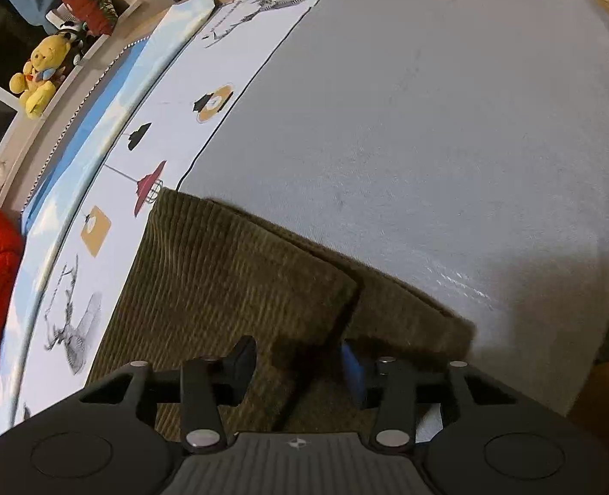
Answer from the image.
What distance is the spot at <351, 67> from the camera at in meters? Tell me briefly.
Depth: 0.272 m.
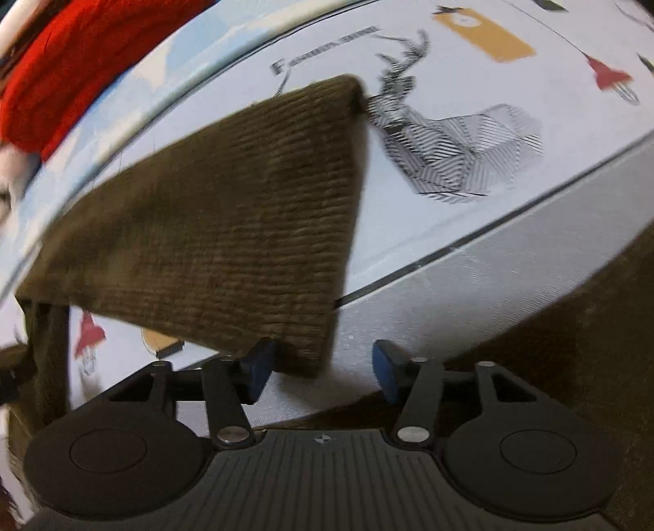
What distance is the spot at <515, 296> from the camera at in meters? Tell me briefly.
Depth: 0.162 m.
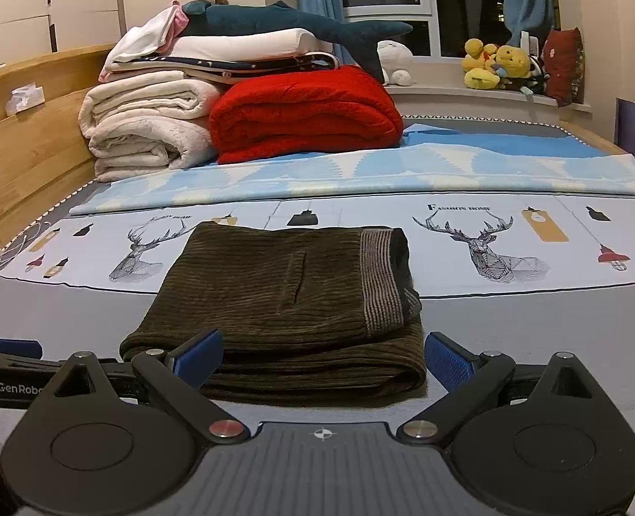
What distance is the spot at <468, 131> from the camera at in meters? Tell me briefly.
Depth: 1.037 m.
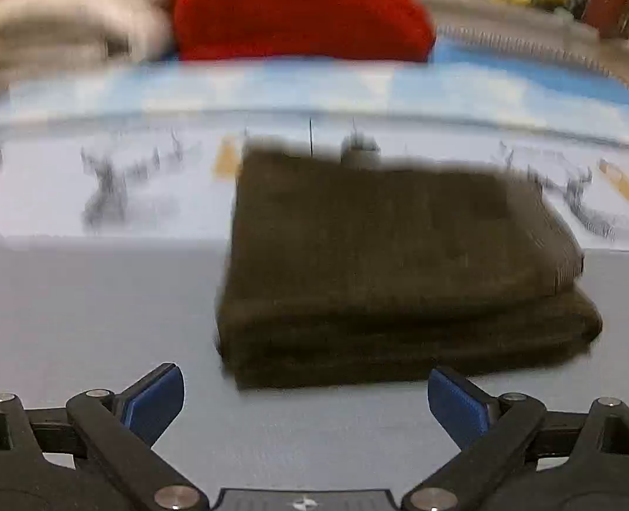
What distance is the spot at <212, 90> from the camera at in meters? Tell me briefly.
Depth: 0.761 m.
